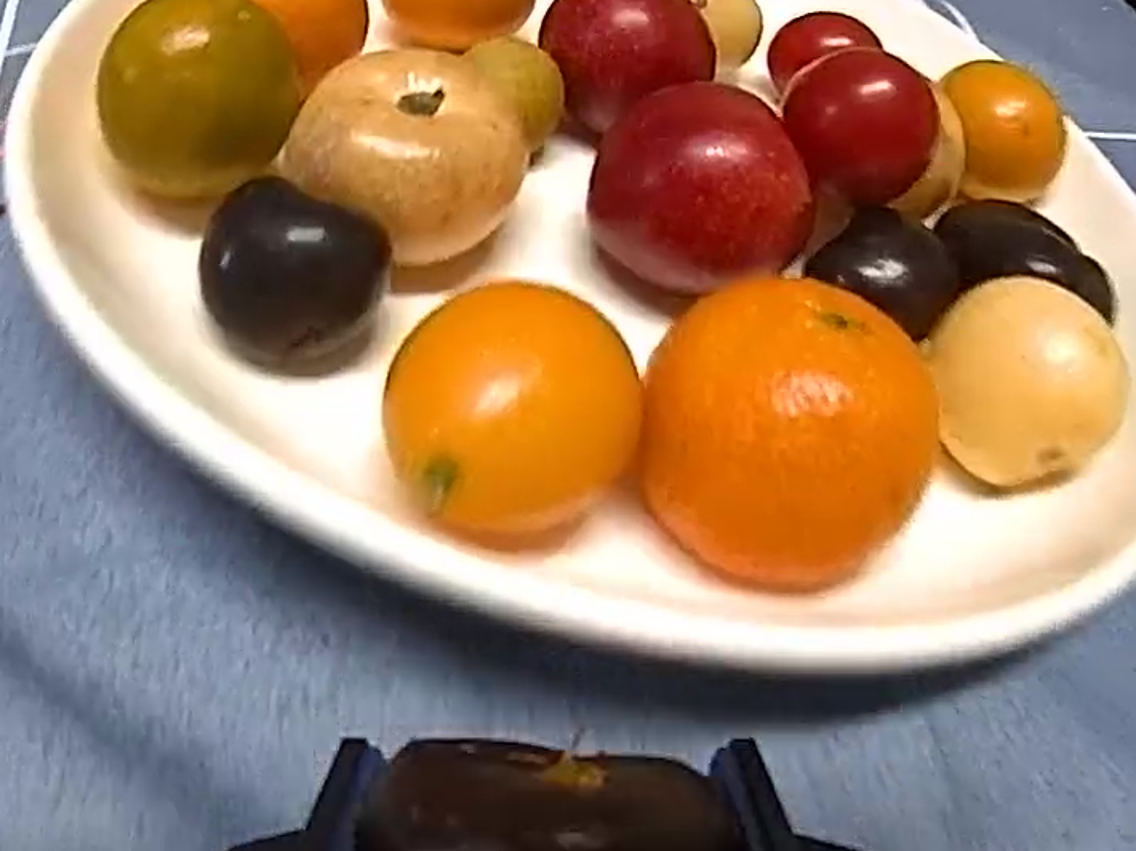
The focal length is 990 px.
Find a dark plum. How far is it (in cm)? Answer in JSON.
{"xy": [292, 274], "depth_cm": 14.2}
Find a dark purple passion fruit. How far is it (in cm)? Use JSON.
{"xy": [548, 850], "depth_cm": 8.8}
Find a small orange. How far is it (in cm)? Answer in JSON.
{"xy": [509, 411], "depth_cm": 12.3}
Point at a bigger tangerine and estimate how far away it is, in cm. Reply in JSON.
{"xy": [786, 429], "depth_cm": 12.7}
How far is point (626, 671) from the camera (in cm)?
14.1
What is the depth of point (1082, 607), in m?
0.13
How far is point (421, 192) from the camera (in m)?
0.16
